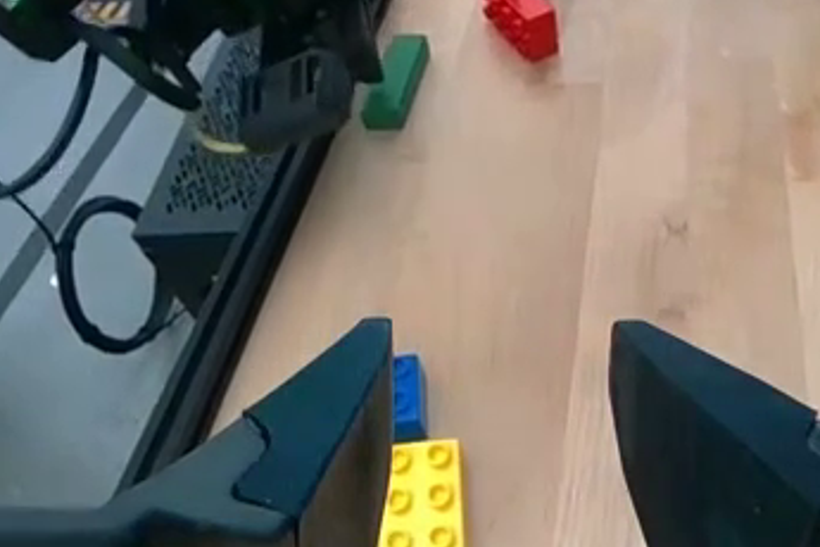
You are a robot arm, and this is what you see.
Question: Suppose a laser rangefinder on the camera measures both. Which reflection returns later, the green block seen at (390, 101) or the yellow block seen at (421, 545)?
a. the green block b. the yellow block
Answer: a.

Question: Is it wrong to say that the green block seen at (390, 101) sits left of the red block seen at (521, 17) from the camera's point of view?
a. no b. yes
Answer: a.

Question: When swapping the red block seen at (521, 17) and the green block seen at (390, 101), which object travels toward the left of the frame: the green block seen at (390, 101) or the red block seen at (521, 17)?
a. the red block b. the green block
Answer: a.

